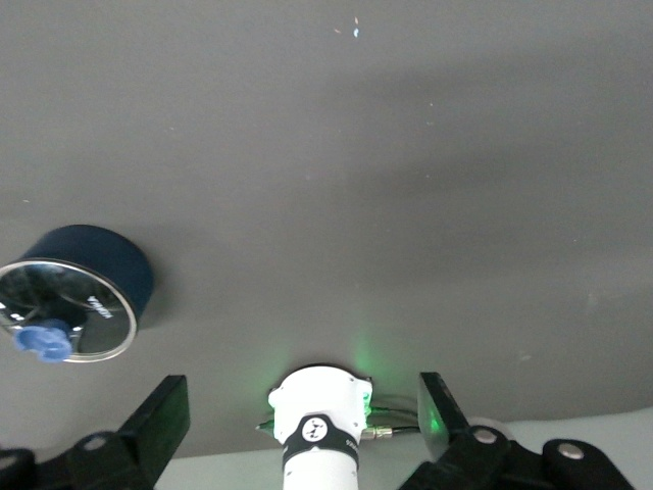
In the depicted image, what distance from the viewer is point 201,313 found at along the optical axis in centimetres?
60.5

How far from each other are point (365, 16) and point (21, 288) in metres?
0.508

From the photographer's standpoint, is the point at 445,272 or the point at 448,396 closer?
the point at 448,396

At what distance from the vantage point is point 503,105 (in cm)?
43.5

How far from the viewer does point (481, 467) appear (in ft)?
0.299

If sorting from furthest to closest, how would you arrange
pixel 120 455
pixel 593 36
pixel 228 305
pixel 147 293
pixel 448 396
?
pixel 228 305
pixel 147 293
pixel 593 36
pixel 448 396
pixel 120 455

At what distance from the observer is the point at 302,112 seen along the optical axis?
433mm

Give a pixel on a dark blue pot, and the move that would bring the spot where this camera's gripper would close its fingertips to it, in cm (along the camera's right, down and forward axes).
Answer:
(88, 291), offset (-28.1, -1.2, 30.9)

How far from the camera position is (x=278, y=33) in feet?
1.268

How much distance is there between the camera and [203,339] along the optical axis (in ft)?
2.095

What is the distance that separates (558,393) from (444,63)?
2.190 feet

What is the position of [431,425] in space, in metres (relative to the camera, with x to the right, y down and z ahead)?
(0.034, 0.059, 0.133)

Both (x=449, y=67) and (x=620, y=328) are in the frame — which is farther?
(x=620, y=328)

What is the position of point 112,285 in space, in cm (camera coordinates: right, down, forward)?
(-25.8, 4.3, 46.7)

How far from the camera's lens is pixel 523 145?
46.2 centimetres

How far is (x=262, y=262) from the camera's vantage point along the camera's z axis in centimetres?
55.1

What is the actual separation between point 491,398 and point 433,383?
720mm

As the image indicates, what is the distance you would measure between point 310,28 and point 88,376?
26.23 inches
